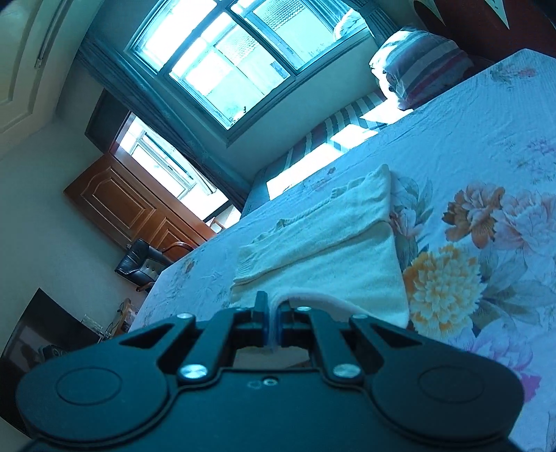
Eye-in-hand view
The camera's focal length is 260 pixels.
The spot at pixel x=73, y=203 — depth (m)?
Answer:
2.1 m
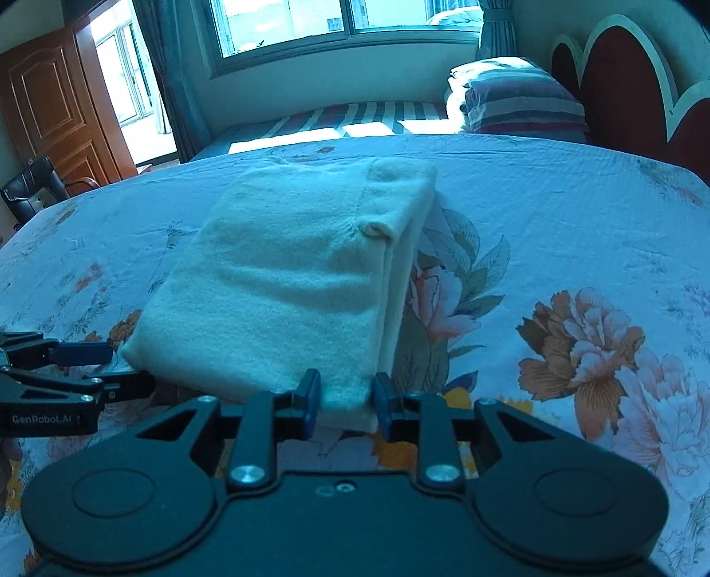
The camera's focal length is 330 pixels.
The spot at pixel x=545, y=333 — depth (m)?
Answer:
0.2 m
